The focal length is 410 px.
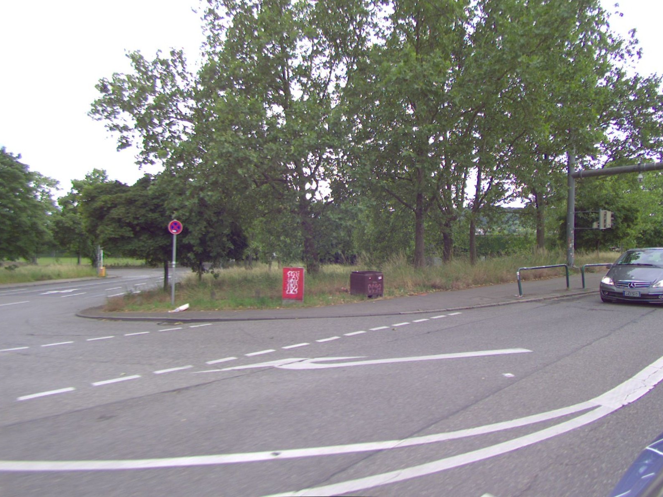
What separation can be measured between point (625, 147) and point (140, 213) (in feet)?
95.7

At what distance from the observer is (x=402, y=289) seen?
44.4 feet

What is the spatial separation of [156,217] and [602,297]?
15.5m

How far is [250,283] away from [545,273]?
13959mm

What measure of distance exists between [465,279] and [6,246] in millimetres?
38041

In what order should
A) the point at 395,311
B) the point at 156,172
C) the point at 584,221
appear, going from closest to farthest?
the point at 395,311 < the point at 156,172 < the point at 584,221

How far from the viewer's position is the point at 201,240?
1735 cm

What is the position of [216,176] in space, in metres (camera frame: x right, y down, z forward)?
(-3.68, -2.21, 13.14)

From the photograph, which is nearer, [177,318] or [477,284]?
[177,318]

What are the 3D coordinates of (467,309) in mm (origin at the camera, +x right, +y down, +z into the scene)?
(3544, 1529, 10752)

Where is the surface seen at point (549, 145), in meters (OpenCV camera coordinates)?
(10.74, -4.90, 20.31)

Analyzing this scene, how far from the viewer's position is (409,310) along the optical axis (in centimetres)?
1048

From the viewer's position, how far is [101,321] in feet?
37.0

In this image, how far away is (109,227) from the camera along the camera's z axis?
1540 centimetres

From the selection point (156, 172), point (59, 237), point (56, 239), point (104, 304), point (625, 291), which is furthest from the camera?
point (59, 237)

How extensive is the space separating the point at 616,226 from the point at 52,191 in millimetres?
79728

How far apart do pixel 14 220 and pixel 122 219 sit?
27.2m

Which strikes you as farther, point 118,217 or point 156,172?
point 118,217

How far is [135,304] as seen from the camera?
45.1 feet

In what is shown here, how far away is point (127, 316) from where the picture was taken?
11.5 metres

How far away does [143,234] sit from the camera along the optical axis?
16.0 metres

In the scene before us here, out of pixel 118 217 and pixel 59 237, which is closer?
pixel 118 217

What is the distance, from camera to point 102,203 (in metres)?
15.7
